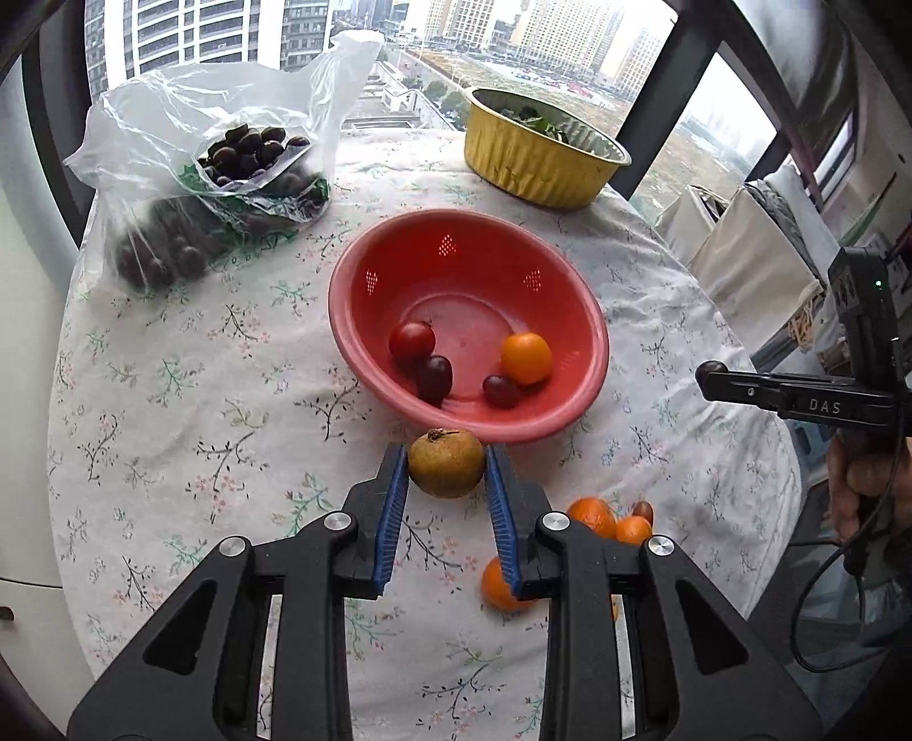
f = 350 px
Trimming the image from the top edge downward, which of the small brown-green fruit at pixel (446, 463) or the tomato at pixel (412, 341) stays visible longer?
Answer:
The small brown-green fruit
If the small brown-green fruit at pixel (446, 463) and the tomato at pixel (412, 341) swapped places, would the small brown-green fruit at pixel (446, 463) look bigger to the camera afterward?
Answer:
No
